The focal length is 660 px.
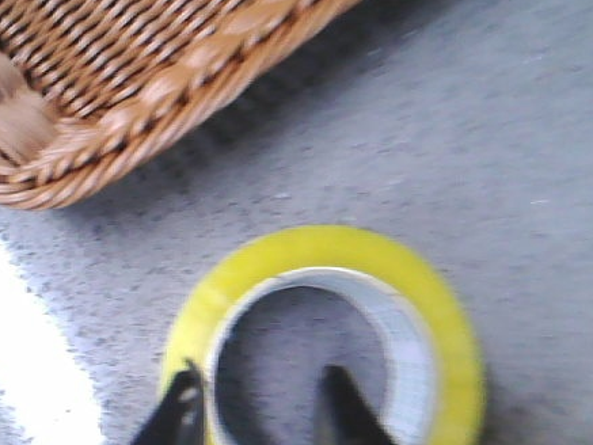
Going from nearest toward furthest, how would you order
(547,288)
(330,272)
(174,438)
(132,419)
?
(174,438), (330,272), (132,419), (547,288)

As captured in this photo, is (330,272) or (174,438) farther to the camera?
(330,272)

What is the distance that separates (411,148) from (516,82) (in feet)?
0.183

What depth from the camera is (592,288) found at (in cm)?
28.9

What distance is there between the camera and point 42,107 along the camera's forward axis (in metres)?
0.252

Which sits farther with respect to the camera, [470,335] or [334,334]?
[334,334]

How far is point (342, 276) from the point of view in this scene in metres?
0.230

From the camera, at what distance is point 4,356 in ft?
0.833

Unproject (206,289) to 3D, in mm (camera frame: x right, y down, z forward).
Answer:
(-30, 22, 220)

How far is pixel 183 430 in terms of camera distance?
0.096 metres

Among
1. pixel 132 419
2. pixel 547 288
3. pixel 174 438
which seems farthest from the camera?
pixel 547 288

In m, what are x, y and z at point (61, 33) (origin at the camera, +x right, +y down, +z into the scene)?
(-0.095, -0.076, 0.265)

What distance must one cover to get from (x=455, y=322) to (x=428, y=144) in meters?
0.090

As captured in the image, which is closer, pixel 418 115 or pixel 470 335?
pixel 470 335

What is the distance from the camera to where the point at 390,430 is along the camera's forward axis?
0.841 ft

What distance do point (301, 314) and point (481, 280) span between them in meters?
0.077

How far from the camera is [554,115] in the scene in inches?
11.78

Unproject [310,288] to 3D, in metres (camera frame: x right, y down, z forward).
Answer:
(0.006, 0.027, 0.274)

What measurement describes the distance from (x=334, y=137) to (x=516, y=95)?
8.2 centimetres

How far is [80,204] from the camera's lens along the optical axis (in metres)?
0.267

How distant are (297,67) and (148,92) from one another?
3.58 inches

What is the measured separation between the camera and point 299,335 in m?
0.271
